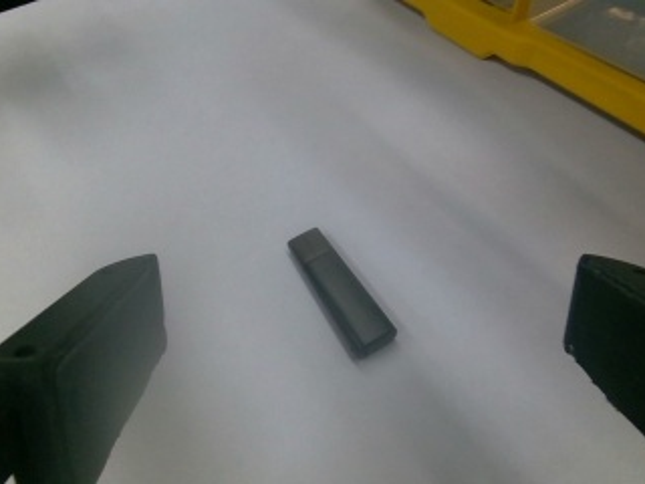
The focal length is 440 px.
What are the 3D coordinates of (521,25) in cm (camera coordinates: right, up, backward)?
(11.0, 12.0, -24.1)

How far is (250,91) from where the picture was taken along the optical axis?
10.88 inches

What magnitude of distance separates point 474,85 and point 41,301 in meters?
0.253

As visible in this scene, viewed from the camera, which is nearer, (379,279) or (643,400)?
(643,400)

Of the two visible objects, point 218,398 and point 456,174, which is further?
point 456,174

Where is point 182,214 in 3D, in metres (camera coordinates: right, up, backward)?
(-0.071, 0.014, -0.221)

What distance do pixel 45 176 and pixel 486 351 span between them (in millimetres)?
250

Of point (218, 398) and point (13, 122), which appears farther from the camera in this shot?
point (13, 122)

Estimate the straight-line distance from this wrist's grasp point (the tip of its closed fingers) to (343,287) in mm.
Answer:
66

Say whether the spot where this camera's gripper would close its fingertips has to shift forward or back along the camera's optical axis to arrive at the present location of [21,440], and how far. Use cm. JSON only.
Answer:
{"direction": "back", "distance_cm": 5.3}

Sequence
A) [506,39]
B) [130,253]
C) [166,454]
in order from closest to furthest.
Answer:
1. [166,454]
2. [130,253]
3. [506,39]

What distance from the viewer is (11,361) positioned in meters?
0.057

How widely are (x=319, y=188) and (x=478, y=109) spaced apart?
0.101 metres

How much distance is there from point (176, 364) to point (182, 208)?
83mm

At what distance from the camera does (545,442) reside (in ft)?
0.467

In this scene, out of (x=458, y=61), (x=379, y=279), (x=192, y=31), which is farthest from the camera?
(x=192, y=31)

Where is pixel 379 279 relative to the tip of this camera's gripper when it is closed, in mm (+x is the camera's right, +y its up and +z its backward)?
(15, -9, -74)

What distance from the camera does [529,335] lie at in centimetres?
16.4

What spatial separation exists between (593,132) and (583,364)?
17.4 centimetres

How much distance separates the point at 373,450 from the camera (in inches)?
5.81

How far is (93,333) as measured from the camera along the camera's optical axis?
67 mm

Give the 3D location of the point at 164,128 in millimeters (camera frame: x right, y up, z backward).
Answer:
(-96, 69, -265)

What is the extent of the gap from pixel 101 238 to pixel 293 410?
13.1 centimetres

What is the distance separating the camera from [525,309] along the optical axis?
0.558 feet

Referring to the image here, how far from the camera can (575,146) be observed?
21.6 centimetres

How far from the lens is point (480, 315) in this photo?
0.171m

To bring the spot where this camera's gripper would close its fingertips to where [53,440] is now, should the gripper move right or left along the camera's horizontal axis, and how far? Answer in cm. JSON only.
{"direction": "left", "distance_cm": 4.6}
